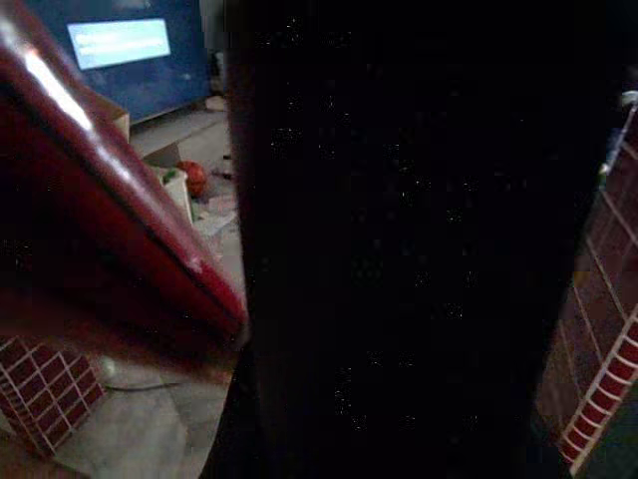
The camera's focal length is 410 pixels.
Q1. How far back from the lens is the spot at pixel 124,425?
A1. 0.936 m

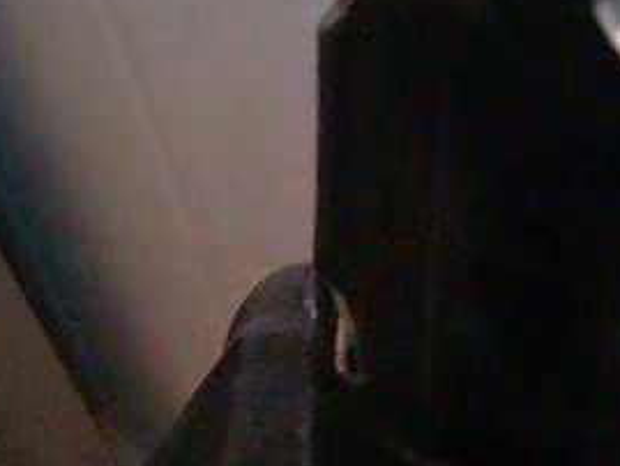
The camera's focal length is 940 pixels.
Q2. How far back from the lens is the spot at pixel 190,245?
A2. 0.712 m

